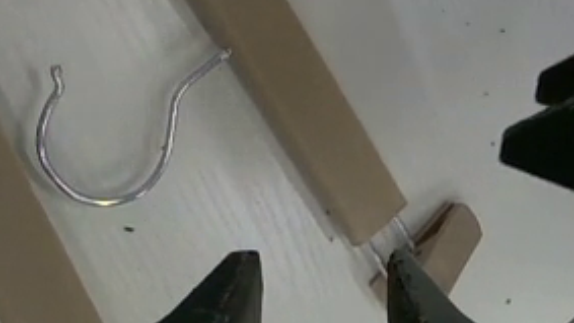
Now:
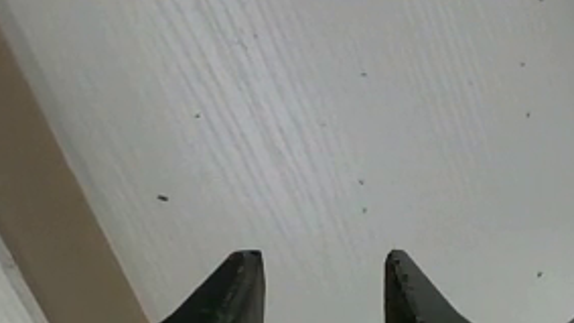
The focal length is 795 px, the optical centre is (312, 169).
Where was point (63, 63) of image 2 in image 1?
[31, 97]
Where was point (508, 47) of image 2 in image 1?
[471, 78]
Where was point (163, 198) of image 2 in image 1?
[129, 229]
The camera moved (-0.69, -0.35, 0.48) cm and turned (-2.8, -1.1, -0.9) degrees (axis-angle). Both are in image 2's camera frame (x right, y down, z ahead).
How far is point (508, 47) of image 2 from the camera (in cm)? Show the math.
Same point in image 1: (471, 78)
Lens distortion: small
Without the rotation = (471, 78) rotated by (2.8, 1.1, 0.9) degrees = (490, 41)
Disparity in x = 490 - 508 = -18 px
Pixels from centre = 490 - 312 = 178 px
Depth = (focal length * move right - pixels from centre * move ahead) / disparity = (795 * (-0.69) - 178 * 0.48) / (-18) = (-548.55 - 85.44) / (-18) = -633.99 / (-18) = 35.2 cm
